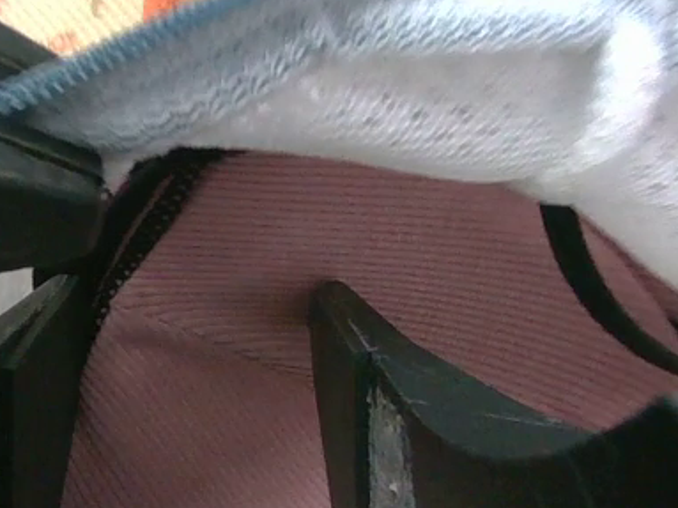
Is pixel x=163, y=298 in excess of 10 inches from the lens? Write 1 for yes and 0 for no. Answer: 0
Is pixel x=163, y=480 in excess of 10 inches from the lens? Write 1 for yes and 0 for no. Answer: 0
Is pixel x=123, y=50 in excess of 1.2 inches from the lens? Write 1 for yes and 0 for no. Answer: 1
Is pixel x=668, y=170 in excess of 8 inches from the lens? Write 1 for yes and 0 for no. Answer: 0
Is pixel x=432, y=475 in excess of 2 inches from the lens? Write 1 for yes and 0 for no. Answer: 1
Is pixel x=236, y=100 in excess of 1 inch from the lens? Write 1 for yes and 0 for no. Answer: 1
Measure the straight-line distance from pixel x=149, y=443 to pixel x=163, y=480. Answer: around 0.3 inches
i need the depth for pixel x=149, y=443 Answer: around 5.6 inches
